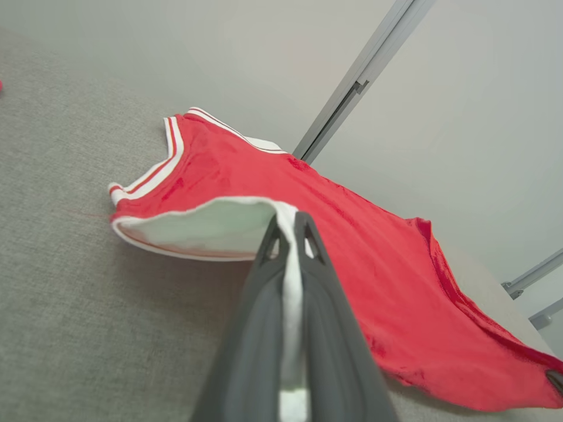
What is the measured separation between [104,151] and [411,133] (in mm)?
699

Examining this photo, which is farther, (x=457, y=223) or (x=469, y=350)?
(x=457, y=223)

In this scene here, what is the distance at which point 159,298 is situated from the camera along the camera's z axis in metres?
0.180

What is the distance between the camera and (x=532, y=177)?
817mm

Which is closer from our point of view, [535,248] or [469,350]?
[469,350]

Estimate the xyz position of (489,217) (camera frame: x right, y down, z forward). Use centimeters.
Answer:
(69.4, 2.3, 91.3)

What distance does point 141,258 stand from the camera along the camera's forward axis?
192 mm

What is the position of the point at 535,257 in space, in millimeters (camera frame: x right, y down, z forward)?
(988, 183, 1047)

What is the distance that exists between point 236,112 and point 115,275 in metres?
0.567

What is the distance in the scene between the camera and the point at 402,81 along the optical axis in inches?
25.32

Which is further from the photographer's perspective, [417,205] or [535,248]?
[535,248]

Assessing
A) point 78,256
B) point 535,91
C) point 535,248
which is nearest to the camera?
point 78,256

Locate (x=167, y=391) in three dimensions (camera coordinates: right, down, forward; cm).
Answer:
(-5.8, 9.2, 15.1)

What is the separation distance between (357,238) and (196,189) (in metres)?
0.193

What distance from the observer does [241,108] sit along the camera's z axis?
66.9cm

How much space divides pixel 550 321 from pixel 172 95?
4.880 feet

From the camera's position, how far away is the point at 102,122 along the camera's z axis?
0.271 m

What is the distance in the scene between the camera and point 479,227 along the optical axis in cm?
93.9

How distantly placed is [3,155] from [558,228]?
1405 mm

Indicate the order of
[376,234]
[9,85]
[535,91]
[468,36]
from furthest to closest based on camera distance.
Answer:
[535,91]
[468,36]
[376,234]
[9,85]

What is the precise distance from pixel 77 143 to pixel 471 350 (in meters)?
0.414

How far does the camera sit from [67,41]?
57.3 cm

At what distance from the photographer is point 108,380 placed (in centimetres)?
14.2
